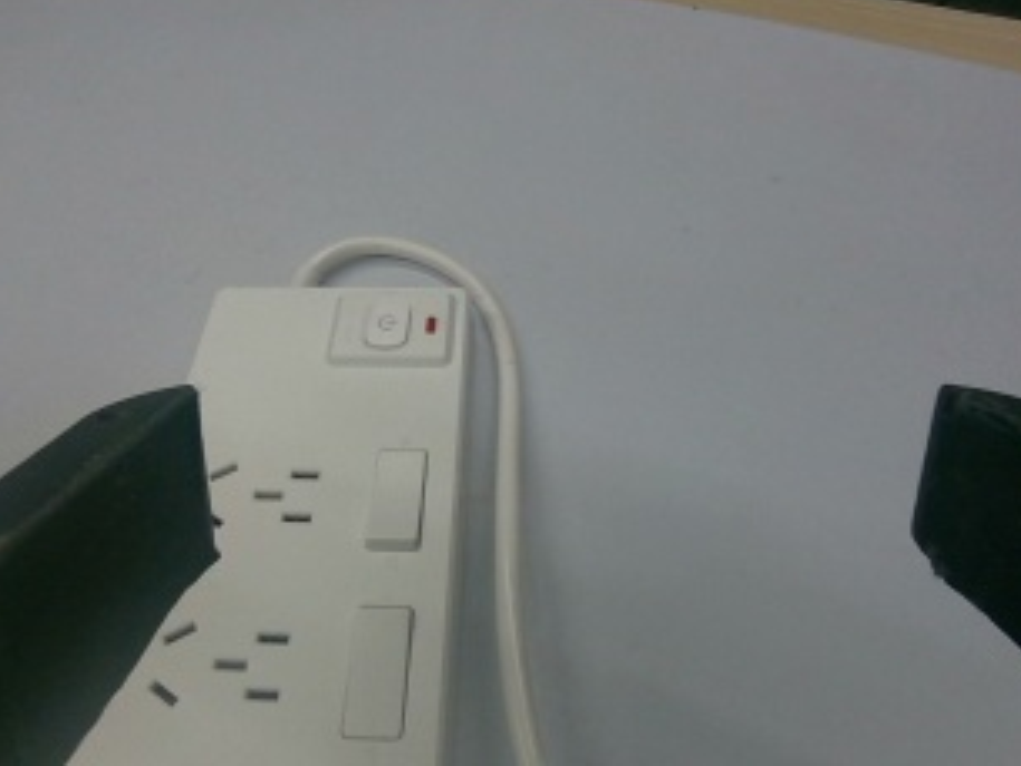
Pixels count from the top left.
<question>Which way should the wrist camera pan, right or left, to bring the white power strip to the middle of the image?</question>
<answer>left</answer>
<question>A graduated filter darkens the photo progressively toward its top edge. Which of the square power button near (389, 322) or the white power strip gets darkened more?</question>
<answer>the square power button</answer>
